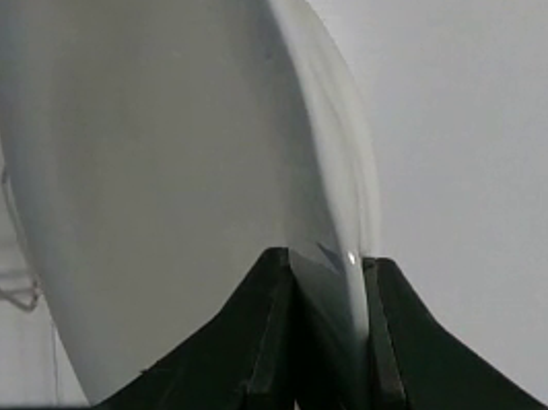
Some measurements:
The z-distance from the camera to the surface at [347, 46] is 40 cm.
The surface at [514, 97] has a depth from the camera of 44 cm.
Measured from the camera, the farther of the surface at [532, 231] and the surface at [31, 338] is the surface at [532, 231].
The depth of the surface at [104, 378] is 23 cm.
